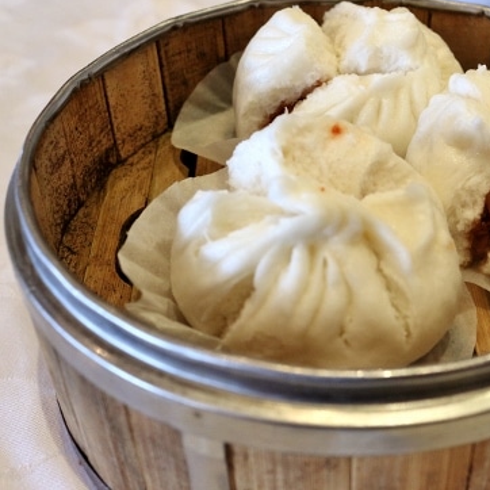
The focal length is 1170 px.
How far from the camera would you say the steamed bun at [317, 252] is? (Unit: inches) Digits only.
10.6

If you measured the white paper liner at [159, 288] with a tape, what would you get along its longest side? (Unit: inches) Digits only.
3.7

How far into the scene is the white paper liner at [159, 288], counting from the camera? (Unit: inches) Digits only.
11.6

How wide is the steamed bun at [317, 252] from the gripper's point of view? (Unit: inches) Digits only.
2.7

